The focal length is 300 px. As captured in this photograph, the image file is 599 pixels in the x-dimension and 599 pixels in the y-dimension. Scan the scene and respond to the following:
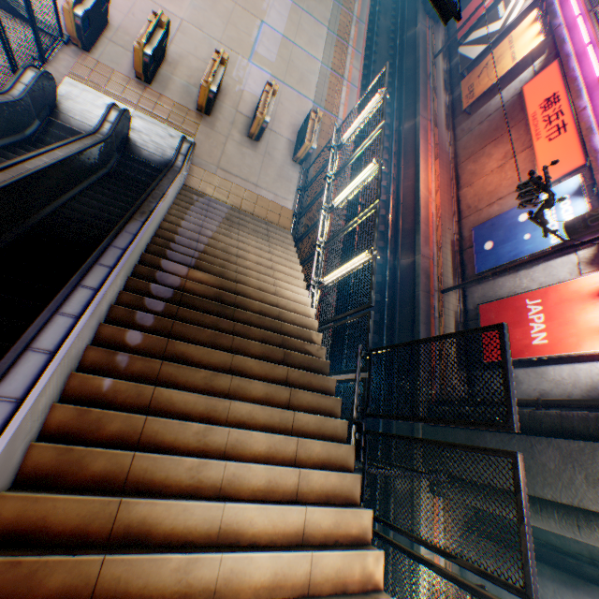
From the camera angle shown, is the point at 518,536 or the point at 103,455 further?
the point at 103,455

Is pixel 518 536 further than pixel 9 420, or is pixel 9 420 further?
pixel 518 536

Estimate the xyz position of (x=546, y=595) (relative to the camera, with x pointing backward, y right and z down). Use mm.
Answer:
(-8633, 7109, 8538)

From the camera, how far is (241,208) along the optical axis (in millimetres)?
10805

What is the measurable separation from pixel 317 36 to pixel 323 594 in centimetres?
2126

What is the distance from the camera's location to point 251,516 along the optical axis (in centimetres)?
334

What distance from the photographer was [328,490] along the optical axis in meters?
4.10

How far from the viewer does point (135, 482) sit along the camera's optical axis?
3178mm

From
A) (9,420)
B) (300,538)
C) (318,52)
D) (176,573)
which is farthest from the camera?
(318,52)

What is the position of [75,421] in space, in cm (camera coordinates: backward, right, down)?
(-325, -243, 132)

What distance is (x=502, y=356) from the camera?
11.0ft

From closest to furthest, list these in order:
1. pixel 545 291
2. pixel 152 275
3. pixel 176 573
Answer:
1. pixel 176 573
2. pixel 152 275
3. pixel 545 291

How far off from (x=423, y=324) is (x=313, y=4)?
60.0 ft

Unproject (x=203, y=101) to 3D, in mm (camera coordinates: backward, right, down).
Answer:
(-10539, -3376, -6966)

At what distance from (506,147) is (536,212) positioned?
355 inches

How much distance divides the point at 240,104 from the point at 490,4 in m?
19.4

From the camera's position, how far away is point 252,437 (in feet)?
13.2

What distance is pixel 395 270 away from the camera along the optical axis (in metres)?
15.5

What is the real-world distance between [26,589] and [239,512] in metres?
1.75

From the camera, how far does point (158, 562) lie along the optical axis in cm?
269

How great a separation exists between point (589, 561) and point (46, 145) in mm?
19576

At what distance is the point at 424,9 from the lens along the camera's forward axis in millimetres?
23203

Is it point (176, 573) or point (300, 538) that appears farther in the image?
point (300, 538)
